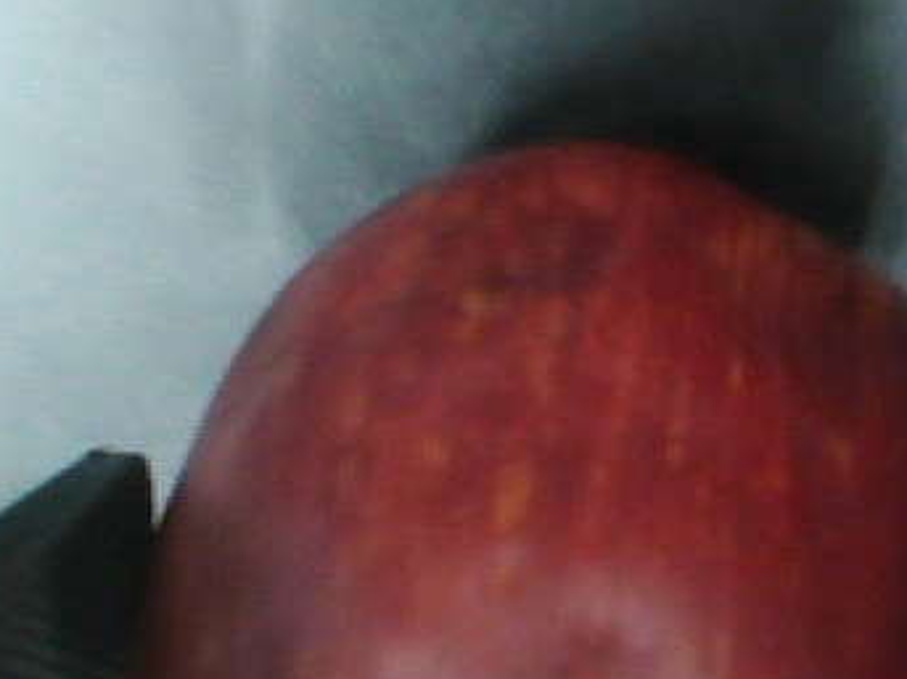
What's the lateral misalignment of the dark red apple at pixel column 591, row 574 relative to the jaws? -> left by 0.2 cm
Find the distance between the dark red apple at pixel column 591, row 574 and the camera. -> 8.6 cm
